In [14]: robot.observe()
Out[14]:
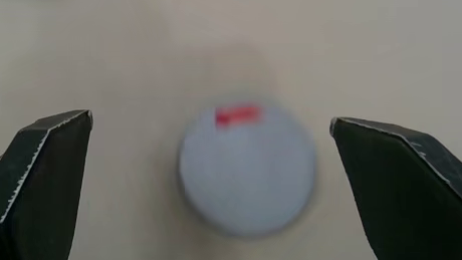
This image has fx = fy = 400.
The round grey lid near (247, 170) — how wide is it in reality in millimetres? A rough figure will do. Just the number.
46

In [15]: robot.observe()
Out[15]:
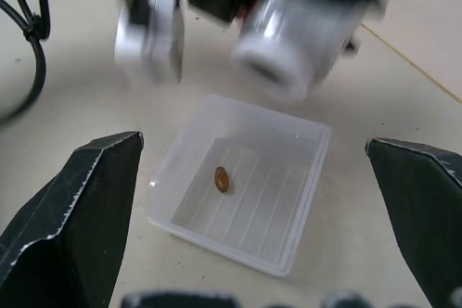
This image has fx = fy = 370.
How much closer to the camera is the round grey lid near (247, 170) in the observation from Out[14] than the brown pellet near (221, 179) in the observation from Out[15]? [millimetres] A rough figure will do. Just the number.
146

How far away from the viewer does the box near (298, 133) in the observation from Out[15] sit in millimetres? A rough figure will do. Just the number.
302

